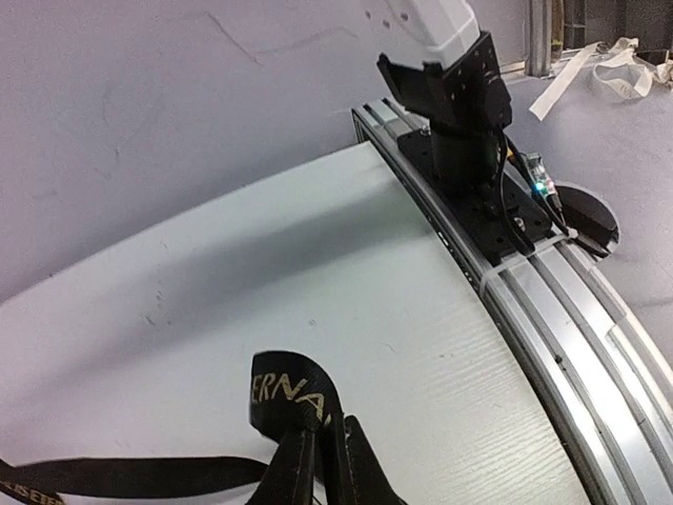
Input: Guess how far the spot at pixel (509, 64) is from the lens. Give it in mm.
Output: Its depth is about 451 mm.
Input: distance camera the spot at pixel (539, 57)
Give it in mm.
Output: Approximately 421 mm.
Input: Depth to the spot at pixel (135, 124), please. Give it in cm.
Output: Looks like 38 cm.
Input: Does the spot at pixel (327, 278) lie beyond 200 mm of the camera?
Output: yes
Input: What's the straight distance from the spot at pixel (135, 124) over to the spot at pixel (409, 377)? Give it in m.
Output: Somewhere around 0.41 m.
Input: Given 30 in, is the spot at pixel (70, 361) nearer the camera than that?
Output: yes
